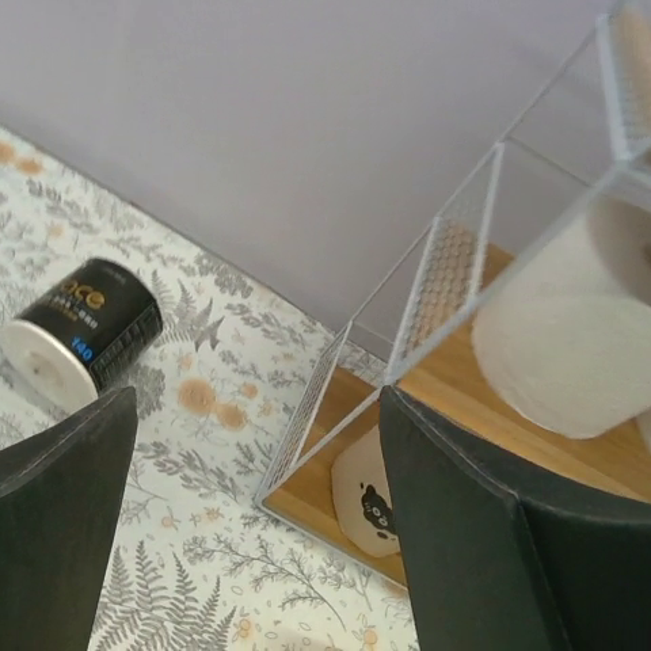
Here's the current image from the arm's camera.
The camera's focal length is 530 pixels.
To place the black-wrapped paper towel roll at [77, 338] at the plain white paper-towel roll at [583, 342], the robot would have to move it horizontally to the right in the image.
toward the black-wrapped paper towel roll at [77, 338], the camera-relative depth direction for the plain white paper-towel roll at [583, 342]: farther
